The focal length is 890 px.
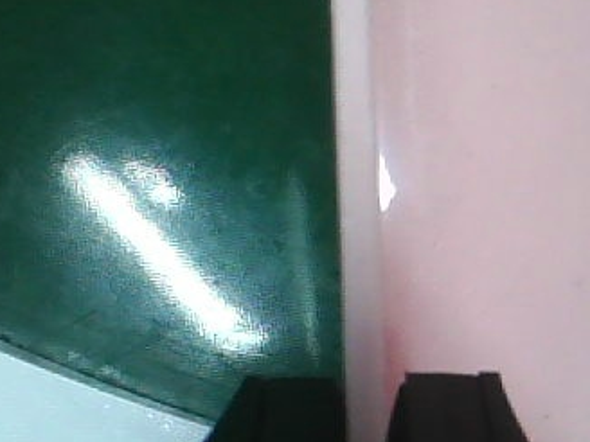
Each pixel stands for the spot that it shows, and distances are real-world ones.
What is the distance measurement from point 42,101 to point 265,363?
10.6 cm

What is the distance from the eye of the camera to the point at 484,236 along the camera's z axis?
0.683ft

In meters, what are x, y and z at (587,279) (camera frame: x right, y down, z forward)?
(0.069, 0.014, 0.205)

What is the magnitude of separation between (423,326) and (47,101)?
14.3 cm

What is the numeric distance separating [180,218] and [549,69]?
0.118 meters

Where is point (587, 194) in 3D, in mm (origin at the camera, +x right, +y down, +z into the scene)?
(69, -6, 205)

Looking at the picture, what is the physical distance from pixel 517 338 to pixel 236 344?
3.41 inches

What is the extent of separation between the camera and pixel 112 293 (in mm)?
266

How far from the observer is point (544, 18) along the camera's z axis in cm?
20.2

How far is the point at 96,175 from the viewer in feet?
0.899

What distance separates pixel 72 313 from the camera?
26.7 cm

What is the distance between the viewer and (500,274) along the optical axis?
0.207 metres

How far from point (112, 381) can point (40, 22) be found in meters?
0.113

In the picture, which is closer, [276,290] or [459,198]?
[459,198]

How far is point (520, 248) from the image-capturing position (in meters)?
0.207

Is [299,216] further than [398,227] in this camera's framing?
Yes

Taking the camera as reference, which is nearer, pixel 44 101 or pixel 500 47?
pixel 500 47

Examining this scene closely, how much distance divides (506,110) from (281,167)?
0.079 meters

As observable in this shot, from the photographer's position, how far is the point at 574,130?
0.666ft

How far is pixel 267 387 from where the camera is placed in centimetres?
10.7

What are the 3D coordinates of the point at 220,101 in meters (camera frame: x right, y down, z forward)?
(-0.022, -0.036, 0.271)
